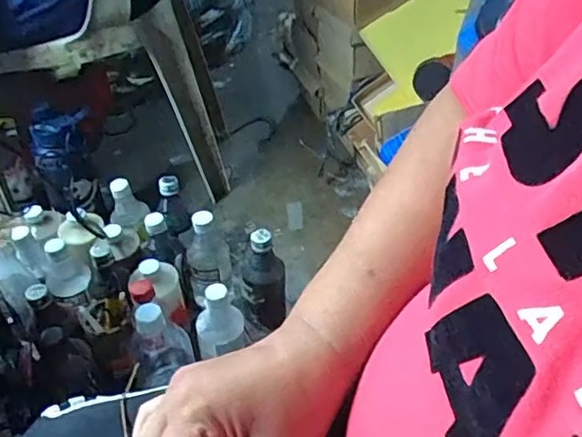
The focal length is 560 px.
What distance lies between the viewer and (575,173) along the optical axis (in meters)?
0.170

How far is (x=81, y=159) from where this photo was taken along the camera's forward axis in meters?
0.933

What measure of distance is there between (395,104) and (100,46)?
54.6 centimetres

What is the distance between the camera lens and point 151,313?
63.0 centimetres

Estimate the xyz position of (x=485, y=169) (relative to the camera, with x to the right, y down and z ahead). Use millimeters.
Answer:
(72, -18, 208)

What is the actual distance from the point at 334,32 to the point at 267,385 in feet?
3.536

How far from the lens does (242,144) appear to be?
130.2 cm

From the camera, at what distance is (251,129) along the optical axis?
52.78 inches

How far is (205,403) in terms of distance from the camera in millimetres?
255

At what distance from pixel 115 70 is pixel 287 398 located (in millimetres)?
1334

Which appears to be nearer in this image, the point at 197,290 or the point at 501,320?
the point at 501,320

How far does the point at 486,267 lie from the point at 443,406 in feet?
0.187

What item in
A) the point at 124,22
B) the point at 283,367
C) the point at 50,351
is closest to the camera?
the point at 283,367

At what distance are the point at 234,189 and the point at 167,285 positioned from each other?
370mm

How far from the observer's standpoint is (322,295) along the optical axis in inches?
12.18

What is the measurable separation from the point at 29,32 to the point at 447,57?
69.0 cm

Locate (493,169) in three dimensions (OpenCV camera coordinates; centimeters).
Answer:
(7.3, -1.8, 20.3)

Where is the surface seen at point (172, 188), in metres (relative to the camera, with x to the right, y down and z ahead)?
(-0.196, -0.050, 0.922)

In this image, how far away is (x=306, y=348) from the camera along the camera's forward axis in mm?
282

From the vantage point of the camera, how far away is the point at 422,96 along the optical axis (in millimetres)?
1077

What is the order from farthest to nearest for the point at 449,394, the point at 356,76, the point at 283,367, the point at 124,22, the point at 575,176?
the point at 356,76 → the point at 124,22 → the point at 283,367 → the point at 449,394 → the point at 575,176

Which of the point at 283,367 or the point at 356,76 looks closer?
the point at 283,367

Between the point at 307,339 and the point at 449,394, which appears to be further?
the point at 307,339
